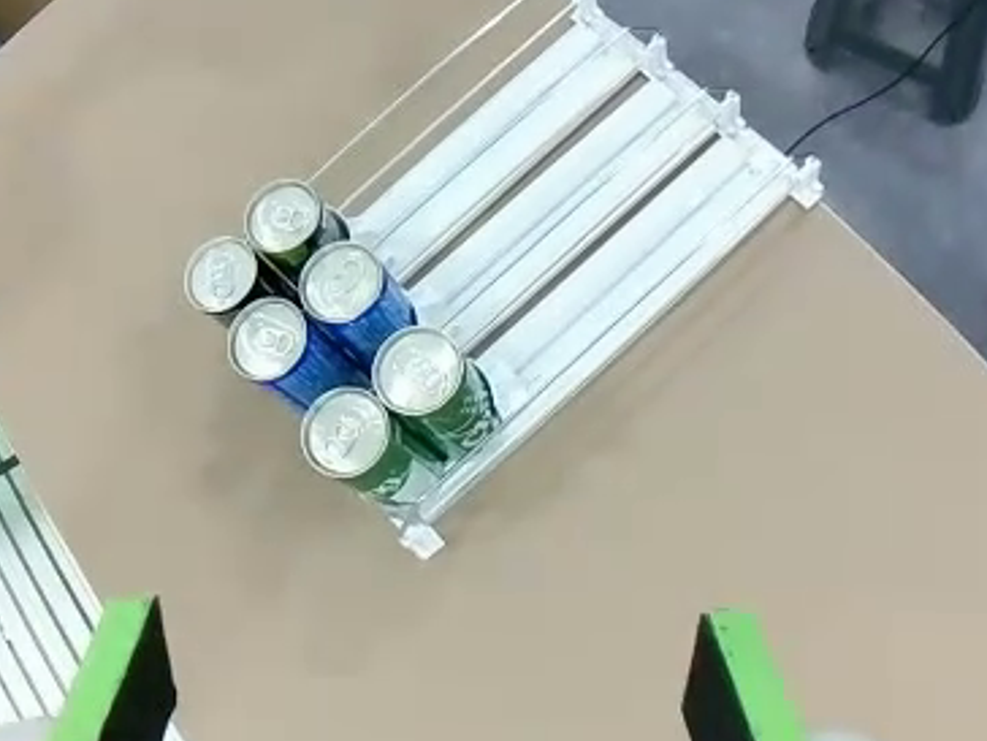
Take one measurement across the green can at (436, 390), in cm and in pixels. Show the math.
Actual size ≈ 4.6 cm
Edges: (407, 419), (467, 360)
Size in pixels = √((467 - 407)² + (419 - 360)²) = 84 px
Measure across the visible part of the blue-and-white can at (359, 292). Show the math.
Actual size ≈ 4.7 cm
Edges: (325, 327), (383, 270)
Size in pixels = √((383 - 325)² + (327 - 270)²) = 81 px
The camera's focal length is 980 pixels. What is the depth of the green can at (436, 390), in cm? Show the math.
Distance = focal length · actual size / size in pixels = 980 · 4.6 / 84 = 53.7 cm
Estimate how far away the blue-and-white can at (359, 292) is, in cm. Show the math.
Distance = focal length · actual size / size in pixels = 980 · 4.7 / 81 = 56.9 cm
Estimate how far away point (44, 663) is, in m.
0.848
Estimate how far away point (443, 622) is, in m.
0.633
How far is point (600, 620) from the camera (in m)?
0.605
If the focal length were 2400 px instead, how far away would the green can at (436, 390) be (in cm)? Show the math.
Distance = focal length · actual size / size in pixels = 2400 · 4.6 / 84 = 131.4 cm
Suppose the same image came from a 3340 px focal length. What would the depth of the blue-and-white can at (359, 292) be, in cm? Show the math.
Distance = focal length · actual size / size in pixels = 3340 · 4.7 / 81 = 193.8 cm
